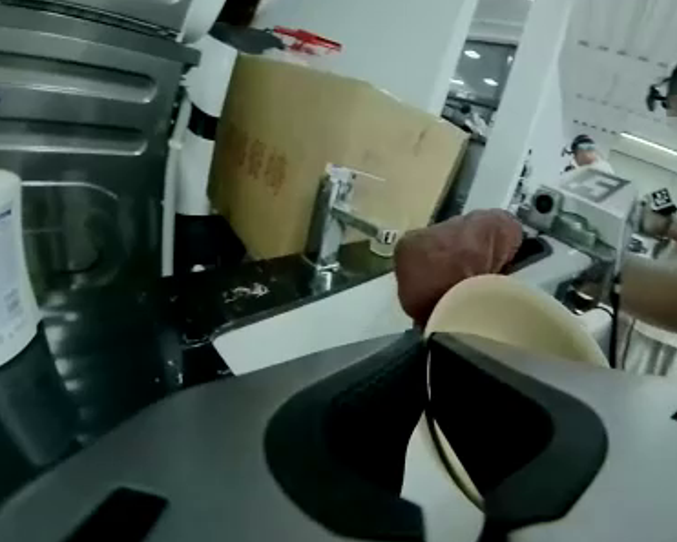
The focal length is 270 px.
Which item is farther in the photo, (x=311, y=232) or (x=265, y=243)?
(x=265, y=243)

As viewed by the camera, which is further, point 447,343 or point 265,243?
point 265,243

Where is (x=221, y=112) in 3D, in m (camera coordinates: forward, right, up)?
(0.758, -0.381, 0.454)

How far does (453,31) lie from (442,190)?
63.6 centimetres

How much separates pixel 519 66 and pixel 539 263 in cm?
185.3

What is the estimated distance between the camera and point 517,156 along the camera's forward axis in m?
1.330

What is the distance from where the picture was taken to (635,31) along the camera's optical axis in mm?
895

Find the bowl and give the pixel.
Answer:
[517, 323]

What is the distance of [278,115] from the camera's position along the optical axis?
550mm

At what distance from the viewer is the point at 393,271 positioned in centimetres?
54.8

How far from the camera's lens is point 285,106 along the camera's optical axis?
1.735ft

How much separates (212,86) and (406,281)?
1244 millimetres

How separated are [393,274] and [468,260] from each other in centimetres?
39.3

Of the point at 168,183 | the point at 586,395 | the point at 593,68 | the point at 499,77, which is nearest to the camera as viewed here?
the point at 586,395

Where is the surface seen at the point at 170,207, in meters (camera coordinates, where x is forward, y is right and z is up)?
(0.564, -0.358, 0.117)

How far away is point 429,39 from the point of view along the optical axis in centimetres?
78.5

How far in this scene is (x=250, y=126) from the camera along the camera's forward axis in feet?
2.076

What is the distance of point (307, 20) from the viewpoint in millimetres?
1234
